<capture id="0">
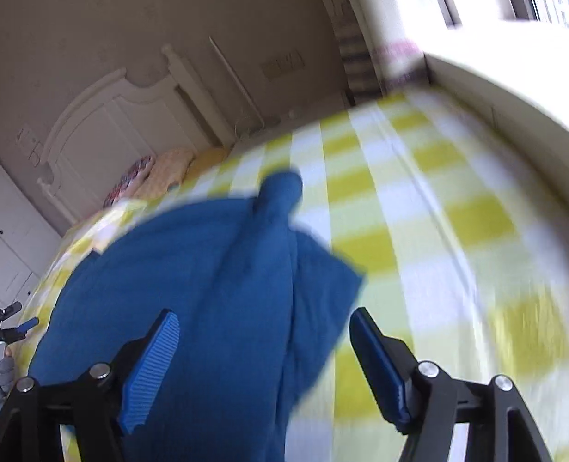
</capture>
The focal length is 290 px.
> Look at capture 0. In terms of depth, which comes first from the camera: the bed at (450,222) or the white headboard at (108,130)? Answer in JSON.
{"estimate": "bed"}
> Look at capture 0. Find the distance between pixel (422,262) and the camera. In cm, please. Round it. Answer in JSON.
{"estimate_cm": 21}
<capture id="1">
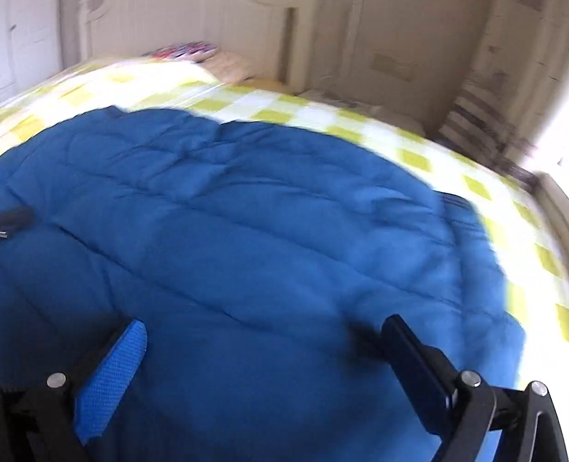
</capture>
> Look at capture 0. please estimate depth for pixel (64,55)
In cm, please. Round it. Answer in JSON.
{"estimate_cm": 95}
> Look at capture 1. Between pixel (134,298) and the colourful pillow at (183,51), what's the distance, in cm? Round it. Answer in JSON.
{"estimate_cm": 109}
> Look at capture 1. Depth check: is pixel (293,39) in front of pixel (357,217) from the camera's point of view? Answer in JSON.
{"estimate": false}
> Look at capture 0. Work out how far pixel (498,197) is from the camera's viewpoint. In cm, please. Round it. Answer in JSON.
{"estimate_cm": 21}
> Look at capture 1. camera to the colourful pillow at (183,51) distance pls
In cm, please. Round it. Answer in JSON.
{"estimate_cm": 88}
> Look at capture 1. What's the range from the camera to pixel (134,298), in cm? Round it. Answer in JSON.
{"estimate_cm": 12}
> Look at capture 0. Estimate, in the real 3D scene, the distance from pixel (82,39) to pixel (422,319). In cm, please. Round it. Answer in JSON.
{"estimate_cm": 167}
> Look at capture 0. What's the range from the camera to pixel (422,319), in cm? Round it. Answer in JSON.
{"estimate_cm": 18}
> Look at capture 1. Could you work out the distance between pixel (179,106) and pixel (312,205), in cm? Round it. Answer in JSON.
{"estimate_cm": 35}
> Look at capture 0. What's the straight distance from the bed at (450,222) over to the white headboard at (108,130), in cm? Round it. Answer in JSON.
{"estimate_cm": 156}
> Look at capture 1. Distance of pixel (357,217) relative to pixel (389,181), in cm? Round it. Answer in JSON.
{"estimate_cm": 6}
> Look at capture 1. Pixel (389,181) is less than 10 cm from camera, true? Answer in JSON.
{"estimate": false}
